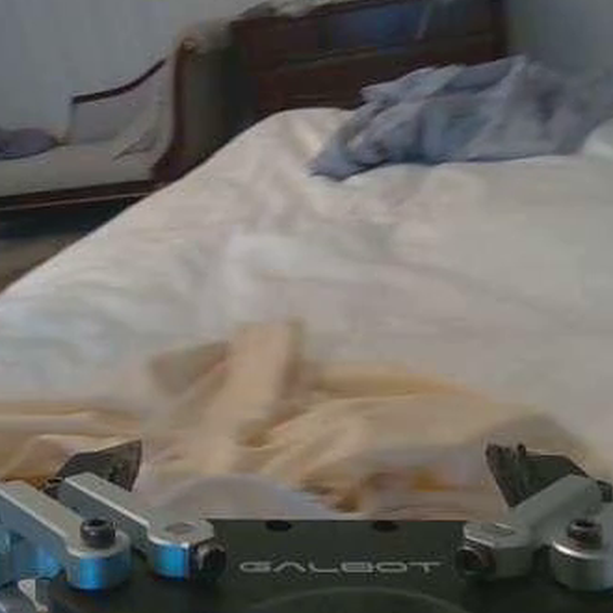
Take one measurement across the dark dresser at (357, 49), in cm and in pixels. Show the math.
Physical size ≈ 113.0 cm
Edges: (243, 66), (506, 29)
Size in the image = √((506 − 243)² + (66 − 29)²) = 266 px
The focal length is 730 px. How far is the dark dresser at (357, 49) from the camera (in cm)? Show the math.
Distance from the camera = focal length × physical size / size in the image = 730 × 113.0 / 266 = 310.1 cm
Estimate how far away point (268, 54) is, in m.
3.215
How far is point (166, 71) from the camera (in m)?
3.140
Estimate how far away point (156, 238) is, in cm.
96.4
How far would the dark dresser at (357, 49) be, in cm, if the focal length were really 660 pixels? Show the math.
Distance from the camera = focal length × physical size / size in the image = 660 × 113.0 / 266 = 280.4 cm
